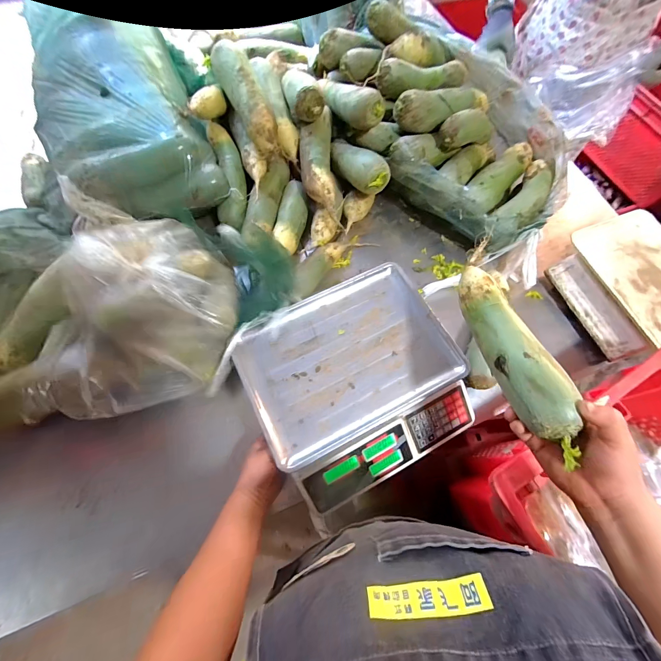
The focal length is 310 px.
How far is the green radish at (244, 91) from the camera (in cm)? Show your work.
Opposite edges: (218, 40), (271, 156)
Real size ≈ 25.2 cm
Size in pixels = √((271 - 218)² + (156 - 40)²) = 128 px
Depth = focal length × real size / size in pixels = 310 × 25.2 / 128 = 61.0 cm
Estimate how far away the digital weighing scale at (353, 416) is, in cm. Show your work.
Opposite edges: (247, 330), (360, 514)
Real size ≈ 36.2 cm
Size in pixels = √((360 - 247)² + (514 - 330)²) = 216 px
Depth = focal length × real size / size in pixels = 310 × 36.2 / 216 = 52.0 cm
